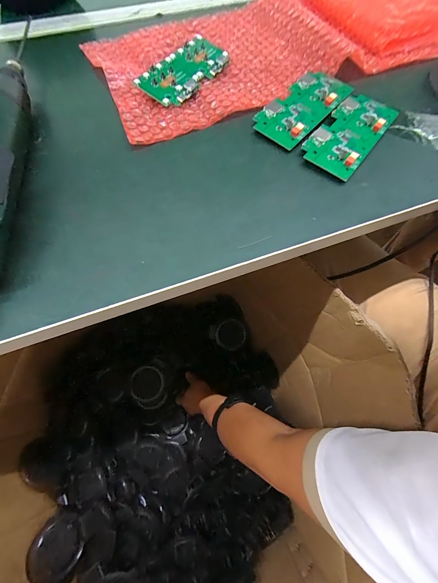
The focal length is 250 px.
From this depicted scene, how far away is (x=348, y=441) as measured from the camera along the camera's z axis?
21.8 cm

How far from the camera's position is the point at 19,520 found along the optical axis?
17.06 inches

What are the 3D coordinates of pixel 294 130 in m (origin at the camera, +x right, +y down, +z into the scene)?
(0.073, -0.155, 0.238)

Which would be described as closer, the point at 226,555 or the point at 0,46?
the point at 0,46

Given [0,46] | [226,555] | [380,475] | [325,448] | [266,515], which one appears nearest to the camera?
[380,475]

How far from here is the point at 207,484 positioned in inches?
22.60

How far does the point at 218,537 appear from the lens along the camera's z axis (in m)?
0.513

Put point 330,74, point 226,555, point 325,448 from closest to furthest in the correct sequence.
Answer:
point 325,448
point 330,74
point 226,555

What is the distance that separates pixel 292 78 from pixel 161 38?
168 millimetres

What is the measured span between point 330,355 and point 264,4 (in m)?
0.503

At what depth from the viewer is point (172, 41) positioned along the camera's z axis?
0.305m

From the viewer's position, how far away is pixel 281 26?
30.9 cm

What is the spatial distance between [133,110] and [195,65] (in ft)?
0.325

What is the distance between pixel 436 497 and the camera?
0.136 metres

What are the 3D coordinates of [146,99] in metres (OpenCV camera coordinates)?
(-0.077, -0.203, 0.261)

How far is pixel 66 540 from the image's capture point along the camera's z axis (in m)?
0.447

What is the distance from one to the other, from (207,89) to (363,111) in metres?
0.163

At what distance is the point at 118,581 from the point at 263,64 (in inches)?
32.38

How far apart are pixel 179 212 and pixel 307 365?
0.351 meters

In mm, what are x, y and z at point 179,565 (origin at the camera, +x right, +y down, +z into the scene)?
(-74, 519, 468)

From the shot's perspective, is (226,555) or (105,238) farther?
(226,555)

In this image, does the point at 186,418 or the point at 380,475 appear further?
the point at 186,418

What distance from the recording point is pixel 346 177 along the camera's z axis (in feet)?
0.734
